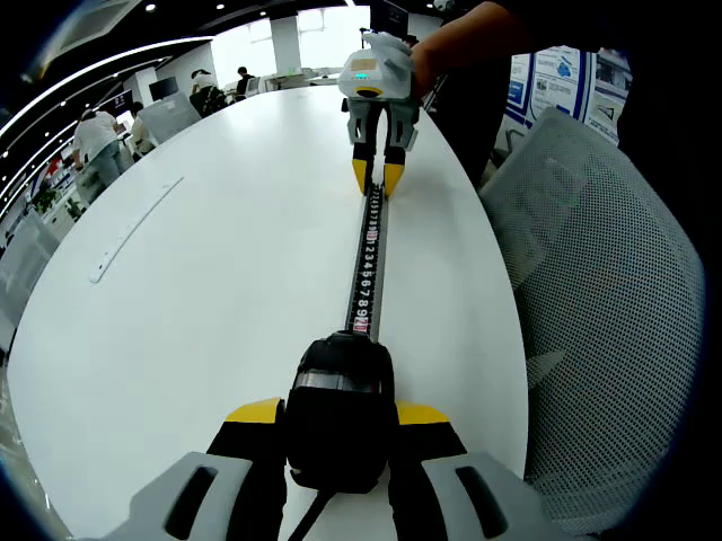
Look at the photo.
### Give me the range from the camera to the point at (499, 322). Report lengths in centimeters.
18.8

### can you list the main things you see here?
white table, tape measure, two grippers, mesh chair, people, windows

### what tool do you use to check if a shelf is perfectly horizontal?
a spirit level

### How far would I have to move to get from the black tape measure case at (340, 377) to the point at (499, 322) in a straight line (centimeters)?
17.6

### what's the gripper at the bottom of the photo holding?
a black tape measure

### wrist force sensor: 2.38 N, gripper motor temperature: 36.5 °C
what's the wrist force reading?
2.38 N

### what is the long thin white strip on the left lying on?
the white table

### Order the black tape measure case at (340, 377) and the point at (173, 328) by distance to the camera: which is closest?
black tape measure case at (340, 377)

